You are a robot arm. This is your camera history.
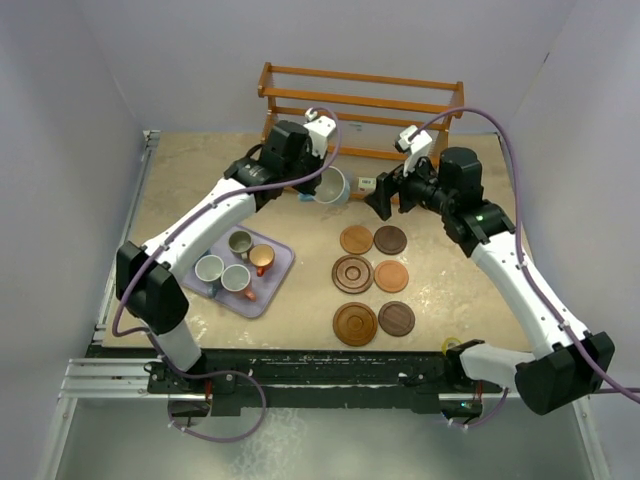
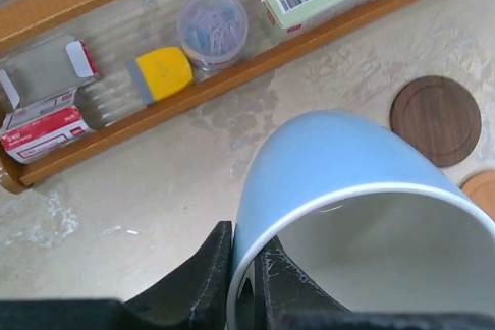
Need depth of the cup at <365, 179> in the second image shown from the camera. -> 100 mm.
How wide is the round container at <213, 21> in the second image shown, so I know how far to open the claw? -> 61 mm.
